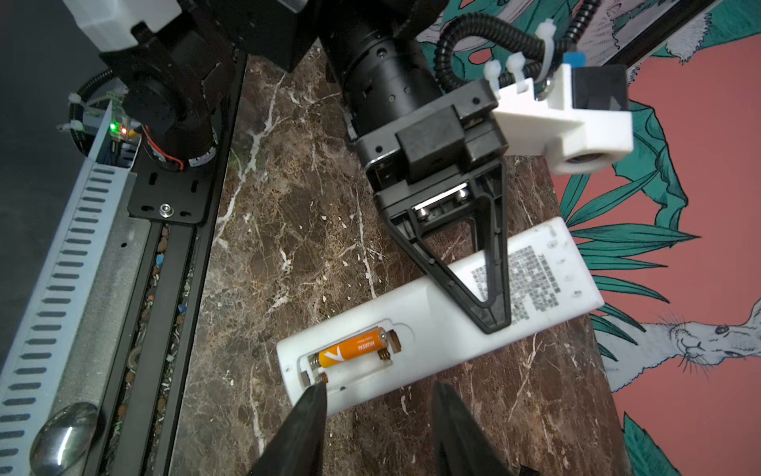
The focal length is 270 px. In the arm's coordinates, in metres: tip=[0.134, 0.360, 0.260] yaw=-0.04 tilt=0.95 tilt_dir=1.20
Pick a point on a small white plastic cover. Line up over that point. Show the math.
Small white plastic cover: at (107, 18)
Going straight down, the gripper lands at: (283, 380)
Offset right in the image ≈ -0.166 m
Offset up in the image ≈ 0.218 m
Image right, in the arm's axes = (cos(yaw), sin(yaw)) = (cos(-0.04), sin(-0.04)) = (0.999, -0.040)
Image up, in the arm's axes = (-sin(yaw), cos(yaw)) = (0.040, 0.999)
Move = offset right × image right + offset up × image up = -0.166 × (0.999, -0.040) + 0.218 × (0.040, 0.999) = (-0.157, 0.224) m
New position = tip + move = (0.134, 0.360) + (-0.157, 0.224) = (-0.023, 0.584) m
Distance to move = √((-0.157)² + 0.224²) = 0.274 m
Lined up already (within 0.02 m)? 0.274 ≥ 0.02, so no
